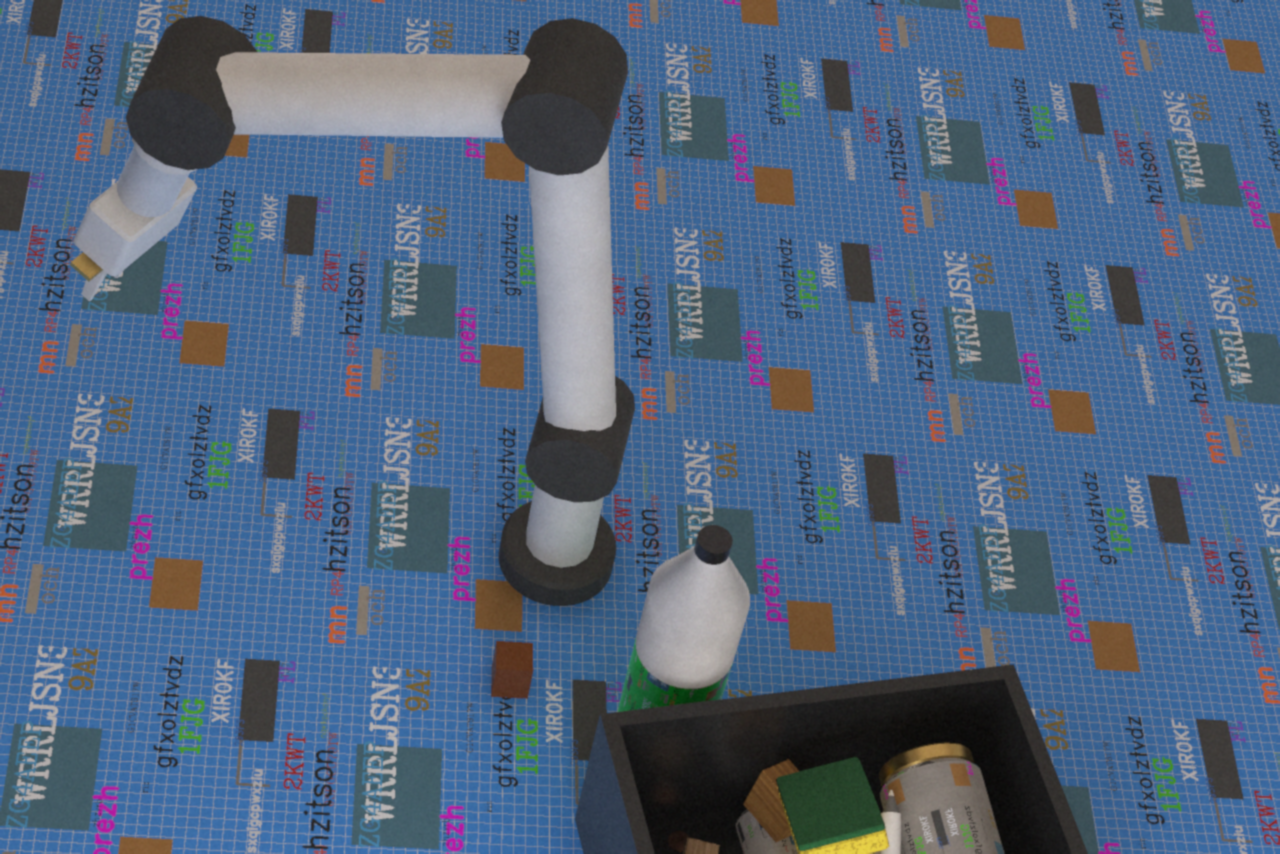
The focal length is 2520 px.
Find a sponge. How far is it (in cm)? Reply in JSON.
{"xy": [832, 810], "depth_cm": 210.9}
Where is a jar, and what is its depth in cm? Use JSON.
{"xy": [940, 801], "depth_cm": 213.2}
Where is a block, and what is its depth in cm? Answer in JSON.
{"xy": [512, 669], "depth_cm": 230.6}
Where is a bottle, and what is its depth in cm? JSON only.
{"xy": [688, 627], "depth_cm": 212.6}
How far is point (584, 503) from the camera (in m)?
2.33
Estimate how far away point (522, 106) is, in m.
1.96
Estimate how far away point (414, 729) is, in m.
2.30
